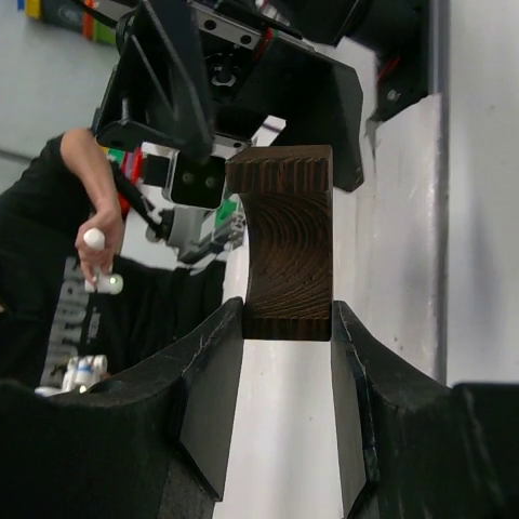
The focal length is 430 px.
the dark brown arch at column 289, row 243 how wide
Report lengths in millimeters.
29 mm
From the image, estimate how long the dark brown arch at column 289, row 243 really is.
1: 66 mm
2: 245 mm
3: 127 mm
4: 34 mm
1
How far back from the lens is the dark brown arch at column 289, row 243?
1: 280 mm
2: 149 mm
2
